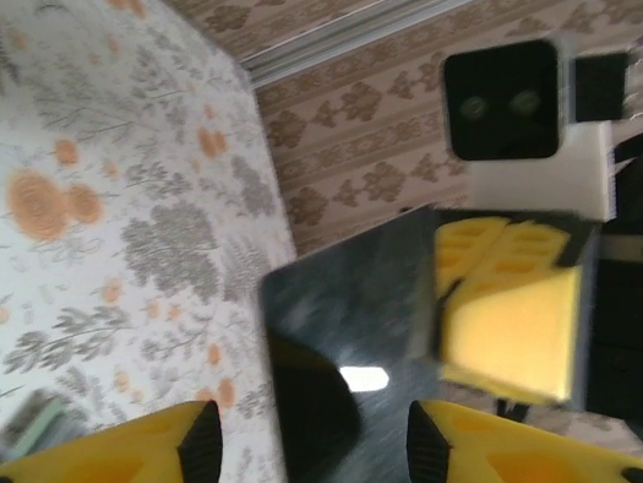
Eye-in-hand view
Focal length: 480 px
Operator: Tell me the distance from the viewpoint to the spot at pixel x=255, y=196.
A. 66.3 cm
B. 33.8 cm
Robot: A
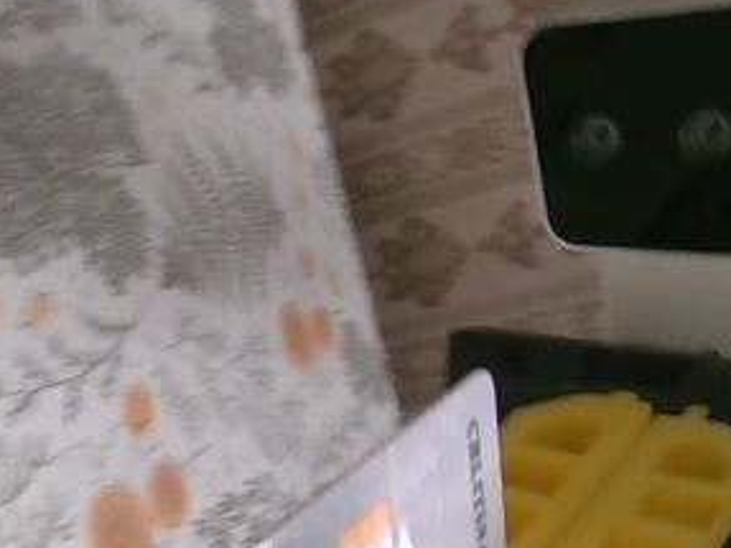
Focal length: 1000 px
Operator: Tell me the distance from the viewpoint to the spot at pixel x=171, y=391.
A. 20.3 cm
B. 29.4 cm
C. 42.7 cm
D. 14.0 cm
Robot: C
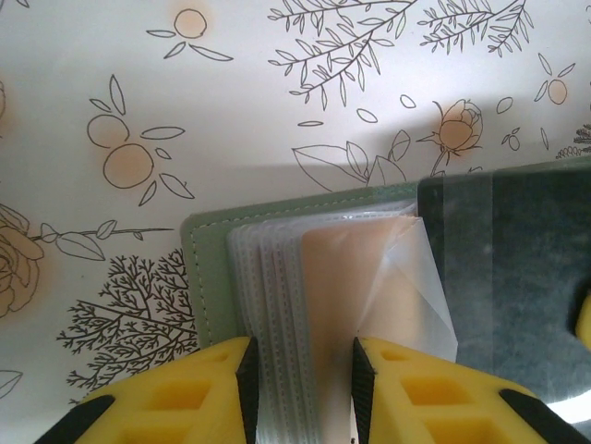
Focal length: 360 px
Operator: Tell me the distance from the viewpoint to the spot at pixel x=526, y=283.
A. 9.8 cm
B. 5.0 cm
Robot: A
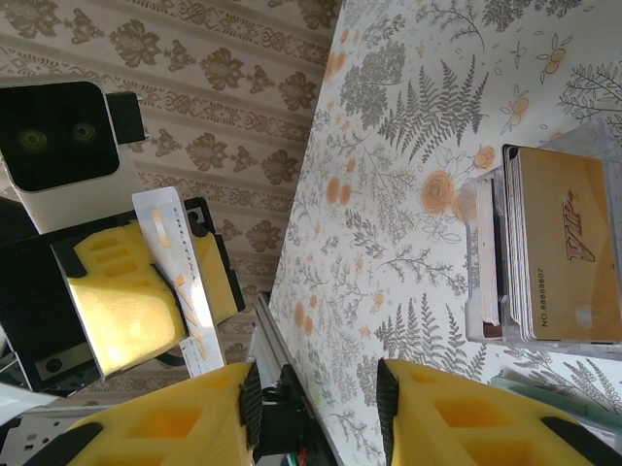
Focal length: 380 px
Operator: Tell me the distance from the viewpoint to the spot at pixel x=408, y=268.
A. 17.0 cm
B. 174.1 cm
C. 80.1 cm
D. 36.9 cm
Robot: D
